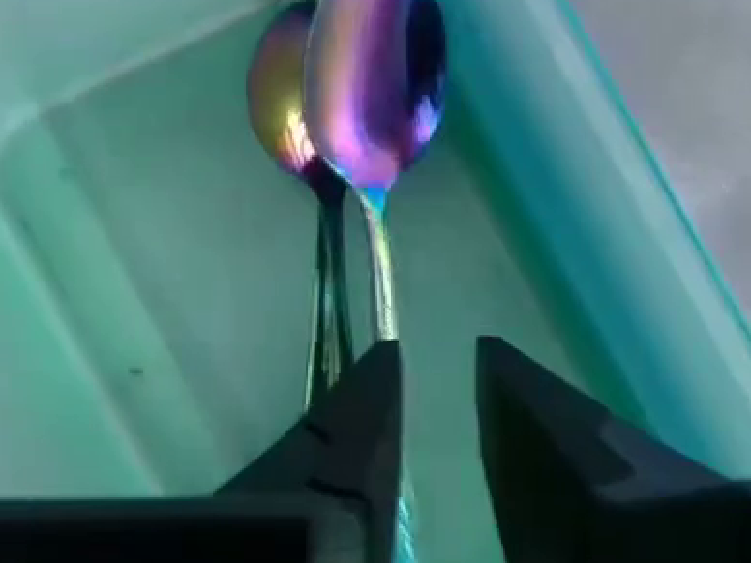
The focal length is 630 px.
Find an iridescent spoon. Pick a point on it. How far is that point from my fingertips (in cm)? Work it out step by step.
Where the fingertips would meet: pixel (439, 364), depth ≈ 10.9 cm
Iridescent spoon: pixel (374, 70), depth ≈ 13.8 cm
Forward = object depth − fingertip depth = 13.8 − 10.9 = 2.9 cm
Right of the fingertips ≈ -1.2 cm
Down from the fingertips ≈ -6.0 cm
Total distance = √(forward² + right² + down²) = √(2.9² + (-1.2)² + (-6.0)²) = 6.8 cm
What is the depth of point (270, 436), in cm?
16.1
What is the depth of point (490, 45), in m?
0.14
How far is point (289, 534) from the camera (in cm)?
3.5
